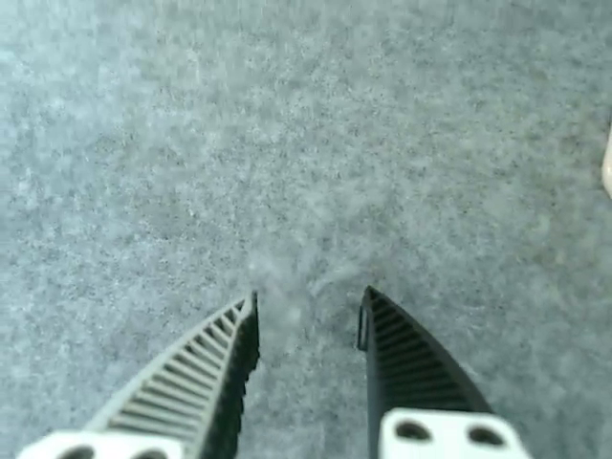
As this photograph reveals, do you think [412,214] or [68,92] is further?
[68,92]

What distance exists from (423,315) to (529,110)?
106 mm

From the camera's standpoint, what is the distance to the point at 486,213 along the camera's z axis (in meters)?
0.18

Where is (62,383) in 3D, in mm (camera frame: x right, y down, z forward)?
(-94, 59, 168)

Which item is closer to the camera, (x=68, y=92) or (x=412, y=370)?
(x=412, y=370)

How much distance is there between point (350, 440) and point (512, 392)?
0.201 feet

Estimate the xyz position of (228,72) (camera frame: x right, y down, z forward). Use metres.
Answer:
(-0.037, -0.077, 0.211)

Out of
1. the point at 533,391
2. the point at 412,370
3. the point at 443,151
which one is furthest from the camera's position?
the point at 443,151

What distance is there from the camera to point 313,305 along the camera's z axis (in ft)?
0.56

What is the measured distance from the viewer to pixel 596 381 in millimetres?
157

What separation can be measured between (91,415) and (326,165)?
5.38 inches

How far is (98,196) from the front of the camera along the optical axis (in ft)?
0.63

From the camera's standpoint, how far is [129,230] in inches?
7.35

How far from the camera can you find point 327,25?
21.6 cm

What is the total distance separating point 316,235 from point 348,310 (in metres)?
0.03

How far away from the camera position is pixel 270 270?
0.581 ft

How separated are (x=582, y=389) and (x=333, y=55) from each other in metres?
0.17

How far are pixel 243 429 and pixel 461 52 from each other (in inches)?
7.55

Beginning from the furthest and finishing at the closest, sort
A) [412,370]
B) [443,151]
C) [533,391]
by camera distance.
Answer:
1. [443,151]
2. [533,391]
3. [412,370]

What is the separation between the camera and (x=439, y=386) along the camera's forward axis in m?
0.09

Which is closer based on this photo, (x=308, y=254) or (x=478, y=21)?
(x=308, y=254)

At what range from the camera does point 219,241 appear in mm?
183

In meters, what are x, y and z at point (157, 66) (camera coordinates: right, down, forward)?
(-0.073, -0.081, 0.215)
